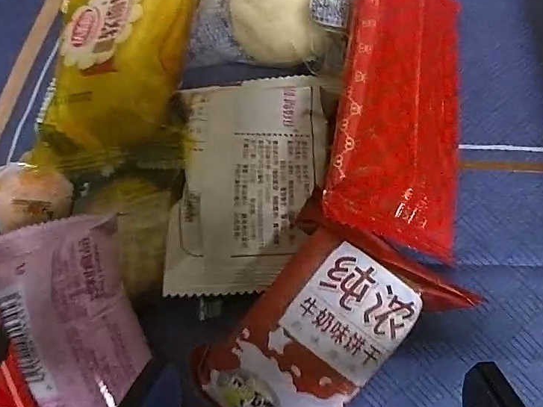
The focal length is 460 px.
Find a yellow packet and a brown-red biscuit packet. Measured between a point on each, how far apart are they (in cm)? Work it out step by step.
Yellow packet: pixel (124, 33), depth ≈ 13.4 cm
Brown-red biscuit packet: pixel (340, 310), depth ≈ 12.6 cm
Gap across the image ≈ 11.4 cm
Depth gap = 13.4 - 12.6 = 0.8 cm
Distance = √(gap across the image² + depth gap²) = √(11.4² + 0.8²) = 11.4 cm
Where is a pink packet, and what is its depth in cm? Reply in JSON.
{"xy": [66, 314], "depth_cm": 12.5}
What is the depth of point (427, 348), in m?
0.144
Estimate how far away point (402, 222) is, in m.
0.131
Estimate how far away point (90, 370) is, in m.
0.127
